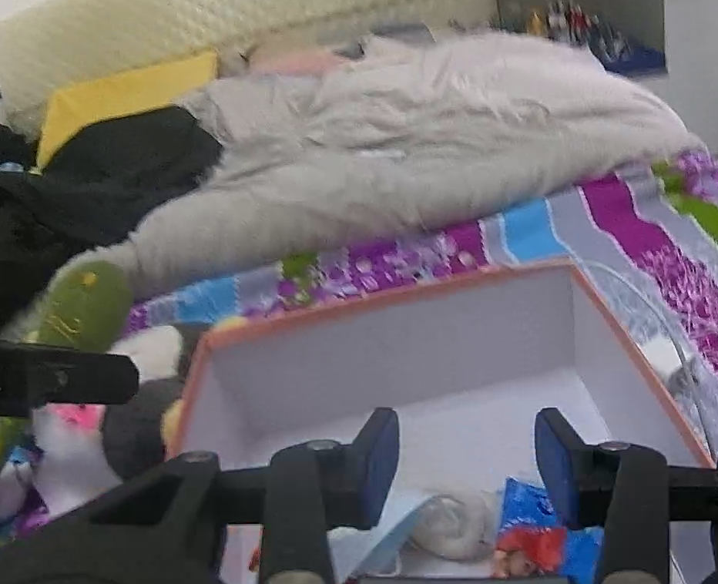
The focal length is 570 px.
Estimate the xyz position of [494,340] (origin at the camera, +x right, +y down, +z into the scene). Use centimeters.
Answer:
(11.3, 4.0, 46.7)

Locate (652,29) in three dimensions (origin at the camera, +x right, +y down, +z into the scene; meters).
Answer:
(0.928, -0.873, 1.557)

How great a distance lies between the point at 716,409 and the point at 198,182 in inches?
32.43

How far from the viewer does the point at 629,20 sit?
166.2cm

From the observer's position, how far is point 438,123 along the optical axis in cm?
90.8

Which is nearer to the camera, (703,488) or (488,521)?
(703,488)

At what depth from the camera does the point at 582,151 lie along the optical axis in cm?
75.6

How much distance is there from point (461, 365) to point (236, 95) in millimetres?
841

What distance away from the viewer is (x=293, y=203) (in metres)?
0.70

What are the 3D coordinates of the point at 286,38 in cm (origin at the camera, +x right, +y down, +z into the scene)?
(-26.7, -83.8, 178.4)

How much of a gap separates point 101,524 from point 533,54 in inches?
51.39

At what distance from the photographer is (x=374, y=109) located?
1.01 metres

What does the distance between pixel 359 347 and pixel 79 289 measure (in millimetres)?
272

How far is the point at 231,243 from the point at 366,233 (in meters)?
0.17

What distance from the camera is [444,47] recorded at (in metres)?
1.20

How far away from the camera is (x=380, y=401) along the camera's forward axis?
0.50m

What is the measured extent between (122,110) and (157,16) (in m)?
0.36

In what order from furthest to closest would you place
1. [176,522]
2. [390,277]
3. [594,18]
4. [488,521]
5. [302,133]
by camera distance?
[594,18]
[302,133]
[390,277]
[488,521]
[176,522]

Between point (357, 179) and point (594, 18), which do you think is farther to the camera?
point (594, 18)

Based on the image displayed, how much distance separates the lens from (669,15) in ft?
4.79

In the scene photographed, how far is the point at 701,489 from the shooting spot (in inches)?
2.93

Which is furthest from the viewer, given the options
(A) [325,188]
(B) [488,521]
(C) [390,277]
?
(A) [325,188]
